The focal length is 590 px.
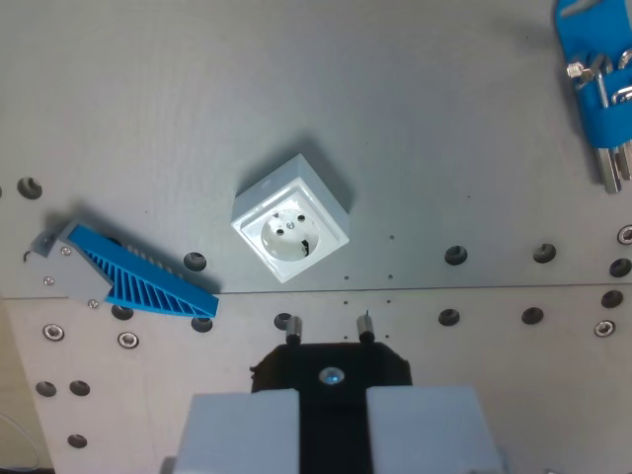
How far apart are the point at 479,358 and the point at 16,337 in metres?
0.403

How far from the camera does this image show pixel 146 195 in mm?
453

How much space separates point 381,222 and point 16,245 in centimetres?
28.8

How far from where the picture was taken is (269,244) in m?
0.421

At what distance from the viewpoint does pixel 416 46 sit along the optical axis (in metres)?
0.404

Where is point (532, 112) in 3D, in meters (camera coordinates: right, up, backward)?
(0.151, 0.092, -0.428)

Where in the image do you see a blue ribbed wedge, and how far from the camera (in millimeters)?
(133, 276), 457 millimeters

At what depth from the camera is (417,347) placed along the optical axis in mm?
526

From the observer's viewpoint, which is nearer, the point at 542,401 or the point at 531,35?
the point at 531,35

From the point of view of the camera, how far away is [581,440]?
582 mm

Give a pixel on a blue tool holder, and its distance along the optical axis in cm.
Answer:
(593, 78), 39.3 cm

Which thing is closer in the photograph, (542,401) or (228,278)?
(228,278)

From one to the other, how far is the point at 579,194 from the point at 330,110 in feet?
0.662

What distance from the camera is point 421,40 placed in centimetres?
40.3

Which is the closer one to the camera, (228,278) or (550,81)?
(550,81)

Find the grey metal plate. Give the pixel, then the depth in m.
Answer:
(197, 99), 0.418 m

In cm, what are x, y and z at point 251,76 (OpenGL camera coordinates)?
(-4.7, 11.3, -41.1)

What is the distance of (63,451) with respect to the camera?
580mm

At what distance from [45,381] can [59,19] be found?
31.7 centimetres

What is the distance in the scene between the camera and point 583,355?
53.4 cm

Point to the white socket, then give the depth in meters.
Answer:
(290,218), 0.426 meters
